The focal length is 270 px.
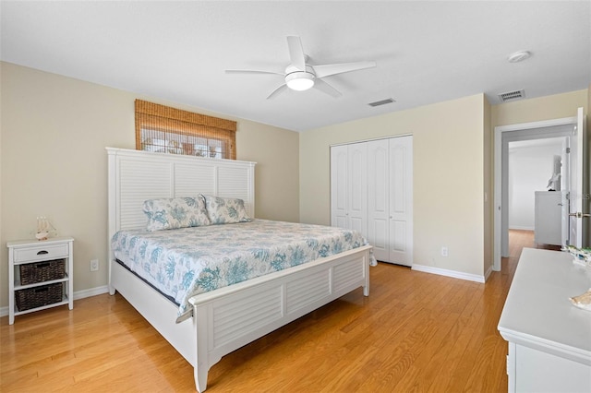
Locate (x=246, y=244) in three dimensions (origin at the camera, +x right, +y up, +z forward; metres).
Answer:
(-0.41, -0.39, 2.21)

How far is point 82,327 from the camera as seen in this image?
230cm

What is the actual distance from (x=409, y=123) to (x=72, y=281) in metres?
4.57

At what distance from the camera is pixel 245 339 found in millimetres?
1830

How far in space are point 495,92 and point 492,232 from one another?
1893 mm

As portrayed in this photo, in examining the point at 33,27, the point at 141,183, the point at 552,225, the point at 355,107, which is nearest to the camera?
the point at 33,27

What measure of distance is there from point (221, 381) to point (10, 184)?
2.72 m

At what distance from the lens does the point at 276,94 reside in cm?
272

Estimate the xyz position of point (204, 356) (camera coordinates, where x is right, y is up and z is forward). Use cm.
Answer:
(-54, -95, 160)

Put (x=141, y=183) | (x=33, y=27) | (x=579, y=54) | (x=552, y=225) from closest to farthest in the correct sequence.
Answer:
(x=33, y=27)
(x=579, y=54)
(x=141, y=183)
(x=552, y=225)

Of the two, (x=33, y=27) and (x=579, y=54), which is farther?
(x=579, y=54)

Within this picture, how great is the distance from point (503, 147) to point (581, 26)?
9.41 ft

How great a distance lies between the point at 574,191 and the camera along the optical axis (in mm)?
2840

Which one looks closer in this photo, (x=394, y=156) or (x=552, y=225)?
(x=394, y=156)

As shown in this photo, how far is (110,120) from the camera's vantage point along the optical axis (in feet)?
10.3

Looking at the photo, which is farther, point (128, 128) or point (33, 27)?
point (128, 128)

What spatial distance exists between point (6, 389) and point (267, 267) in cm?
167

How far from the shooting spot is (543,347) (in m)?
0.72

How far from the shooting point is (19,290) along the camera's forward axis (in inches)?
96.7

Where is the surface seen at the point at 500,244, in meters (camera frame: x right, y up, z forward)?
(2.96, -0.69, 3.88)

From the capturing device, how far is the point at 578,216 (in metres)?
2.34

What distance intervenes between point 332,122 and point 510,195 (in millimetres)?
6632

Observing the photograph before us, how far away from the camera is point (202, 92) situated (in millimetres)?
3316
